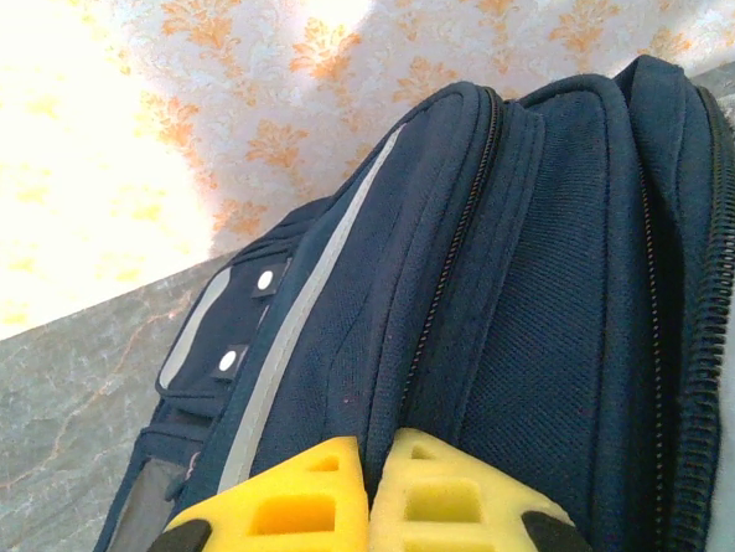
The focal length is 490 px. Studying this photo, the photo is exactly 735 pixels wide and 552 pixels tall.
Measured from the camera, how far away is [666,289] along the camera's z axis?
0.097 metres

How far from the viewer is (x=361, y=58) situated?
396 millimetres

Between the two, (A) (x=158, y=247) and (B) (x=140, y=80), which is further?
(A) (x=158, y=247)

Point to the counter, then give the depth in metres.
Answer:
(57, 388), 0.495 metres

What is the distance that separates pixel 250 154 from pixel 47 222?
0.203 meters

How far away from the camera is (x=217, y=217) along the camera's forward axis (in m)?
0.494

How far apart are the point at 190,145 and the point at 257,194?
0.080 metres

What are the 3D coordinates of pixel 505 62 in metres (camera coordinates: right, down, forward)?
(0.121, -0.187, 0.424)

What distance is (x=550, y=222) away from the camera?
111mm

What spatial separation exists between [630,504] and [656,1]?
0.469m

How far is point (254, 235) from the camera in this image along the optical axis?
1.711 ft

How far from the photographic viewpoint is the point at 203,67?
0.376 metres

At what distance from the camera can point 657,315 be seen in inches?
3.79

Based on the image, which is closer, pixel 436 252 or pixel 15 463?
pixel 436 252

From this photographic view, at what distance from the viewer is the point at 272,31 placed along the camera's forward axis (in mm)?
365

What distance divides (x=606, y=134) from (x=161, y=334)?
47.0 cm

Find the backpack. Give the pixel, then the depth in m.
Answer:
[541, 289], 0.103 m

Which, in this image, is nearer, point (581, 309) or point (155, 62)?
point (581, 309)

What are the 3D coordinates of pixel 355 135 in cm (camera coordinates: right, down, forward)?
(-1.1, -13.0, 45.4)
